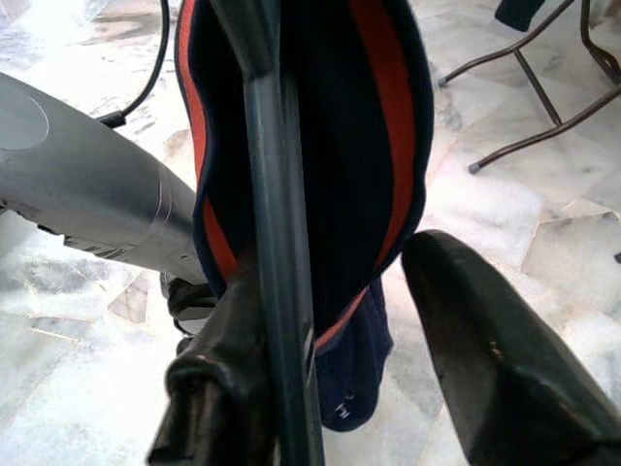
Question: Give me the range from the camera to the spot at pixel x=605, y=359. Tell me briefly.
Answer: In camera coordinates, the spot at pixel x=605, y=359 has a depth of 79.2 centimetres.

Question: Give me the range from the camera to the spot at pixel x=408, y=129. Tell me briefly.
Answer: In camera coordinates, the spot at pixel x=408, y=129 has a depth of 7.8 centimetres.

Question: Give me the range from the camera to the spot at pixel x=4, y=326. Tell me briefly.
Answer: In camera coordinates, the spot at pixel x=4, y=326 has a depth of 85.6 centimetres.

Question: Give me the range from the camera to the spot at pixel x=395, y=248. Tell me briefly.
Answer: In camera coordinates, the spot at pixel x=395, y=248 has a depth of 9.3 centimetres.

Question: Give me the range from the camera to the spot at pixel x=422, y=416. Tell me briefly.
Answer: In camera coordinates, the spot at pixel x=422, y=416 has a depth of 72.8 centimetres.

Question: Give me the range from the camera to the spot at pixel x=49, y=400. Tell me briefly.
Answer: In camera coordinates, the spot at pixel x=49, y=400 has a depth of 77.3 centimetres.

